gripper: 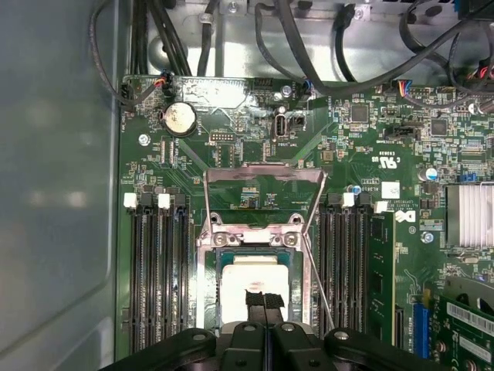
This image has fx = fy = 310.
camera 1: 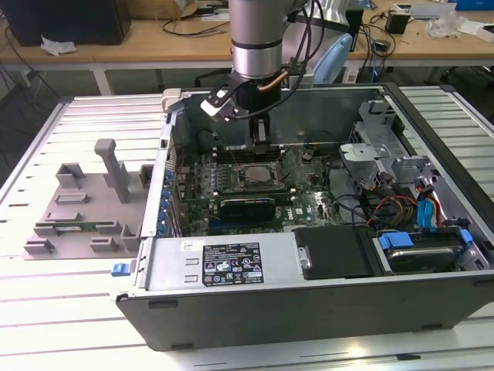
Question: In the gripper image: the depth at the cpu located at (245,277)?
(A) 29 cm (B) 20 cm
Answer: B

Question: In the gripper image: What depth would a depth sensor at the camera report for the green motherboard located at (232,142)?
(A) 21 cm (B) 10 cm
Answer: A

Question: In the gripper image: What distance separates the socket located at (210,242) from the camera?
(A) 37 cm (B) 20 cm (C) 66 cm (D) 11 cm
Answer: B

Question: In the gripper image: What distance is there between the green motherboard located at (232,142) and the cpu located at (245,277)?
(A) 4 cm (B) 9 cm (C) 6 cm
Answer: B

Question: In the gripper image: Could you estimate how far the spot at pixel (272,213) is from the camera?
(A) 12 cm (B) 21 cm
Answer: B

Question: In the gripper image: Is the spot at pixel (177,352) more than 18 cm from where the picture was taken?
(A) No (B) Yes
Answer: A

